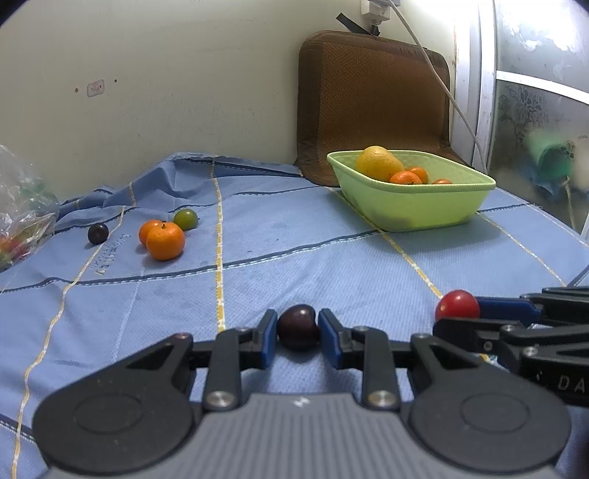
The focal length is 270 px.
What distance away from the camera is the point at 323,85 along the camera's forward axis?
16.17 inches

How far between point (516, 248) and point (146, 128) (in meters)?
0.555

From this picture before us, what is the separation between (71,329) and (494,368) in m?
0.257

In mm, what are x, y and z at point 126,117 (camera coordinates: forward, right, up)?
(347, -292, 227)

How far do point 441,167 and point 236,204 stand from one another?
293 millimetres

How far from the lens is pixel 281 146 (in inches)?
18.63

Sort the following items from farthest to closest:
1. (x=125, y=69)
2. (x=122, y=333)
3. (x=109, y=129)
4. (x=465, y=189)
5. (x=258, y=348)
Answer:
1. (x=109, y=129)
2. (x=125, y=69)
3. (x=465, y=189)
4. (x=122, y=333)
5. (x=258, y=348)

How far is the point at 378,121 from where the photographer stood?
0.479 m

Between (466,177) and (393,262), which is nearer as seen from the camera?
(393,262)

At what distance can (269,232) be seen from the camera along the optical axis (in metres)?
0.273

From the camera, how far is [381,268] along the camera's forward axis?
21.6 cm

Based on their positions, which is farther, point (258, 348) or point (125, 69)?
point (125, 69)

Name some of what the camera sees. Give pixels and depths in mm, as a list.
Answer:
- brown cushion (372, 100): 450 mm
- light green basin (416, 210): 244 mm
- small dark fruit (98, 233): 267 mm
- green tomato (185, 219): 272 mm
- red tomato (457, 303): 143 mm
- dark purple plum-like fruit (298, 327): 144 mm

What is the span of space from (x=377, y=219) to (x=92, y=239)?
0.333 m

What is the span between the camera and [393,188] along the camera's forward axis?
22.4 centimetres

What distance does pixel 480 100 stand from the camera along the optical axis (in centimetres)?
48.6

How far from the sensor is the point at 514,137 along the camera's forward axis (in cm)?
44.7

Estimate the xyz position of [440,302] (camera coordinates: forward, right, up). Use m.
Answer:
(0.153, 0.086, -0.031)
